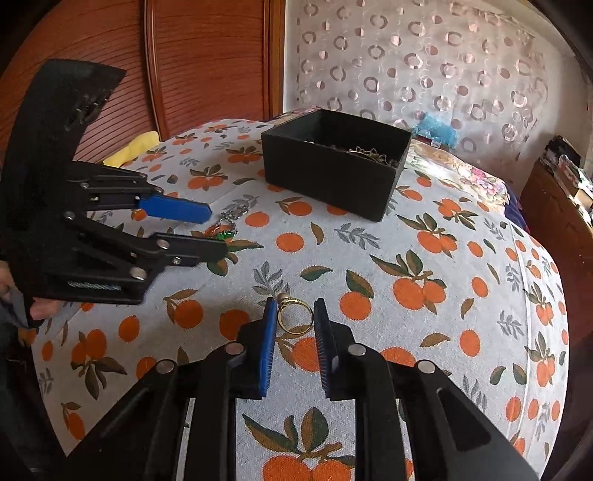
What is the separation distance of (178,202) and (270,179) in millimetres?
103

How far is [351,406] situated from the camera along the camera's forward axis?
99 mm

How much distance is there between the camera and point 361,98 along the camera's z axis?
1638mm

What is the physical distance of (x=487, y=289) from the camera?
14.4cm

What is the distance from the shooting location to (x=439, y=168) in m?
0.926

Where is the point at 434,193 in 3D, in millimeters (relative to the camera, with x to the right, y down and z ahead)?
(169, -68, 234)

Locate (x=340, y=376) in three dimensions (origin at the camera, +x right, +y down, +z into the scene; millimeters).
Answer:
(15, 43, 69)

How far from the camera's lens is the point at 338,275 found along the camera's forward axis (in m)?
0.158

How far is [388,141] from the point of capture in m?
0.237

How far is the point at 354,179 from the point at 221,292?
0.439 ft

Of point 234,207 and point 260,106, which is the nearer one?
point 234,207

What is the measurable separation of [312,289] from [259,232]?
0.067 meters

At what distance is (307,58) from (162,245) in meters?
2.315

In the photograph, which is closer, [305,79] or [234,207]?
[234,207]

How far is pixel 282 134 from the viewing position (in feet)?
0.710

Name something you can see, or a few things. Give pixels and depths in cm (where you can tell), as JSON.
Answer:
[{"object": "wooden panel", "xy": [208, 63], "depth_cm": 71.2}, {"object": "gold ring", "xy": [295, 315]}, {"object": "charm", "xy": [224, 233]}]

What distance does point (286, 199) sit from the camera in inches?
8.45

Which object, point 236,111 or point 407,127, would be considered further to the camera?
point 407,127
